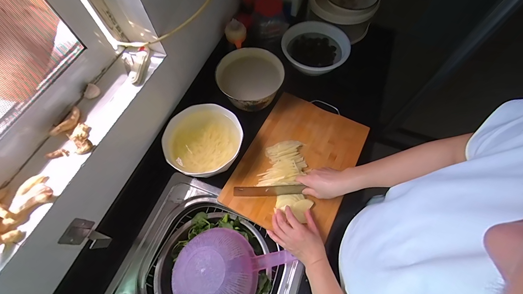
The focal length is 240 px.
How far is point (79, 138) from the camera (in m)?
0.45
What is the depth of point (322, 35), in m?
0.78
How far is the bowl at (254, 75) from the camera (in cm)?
71.9
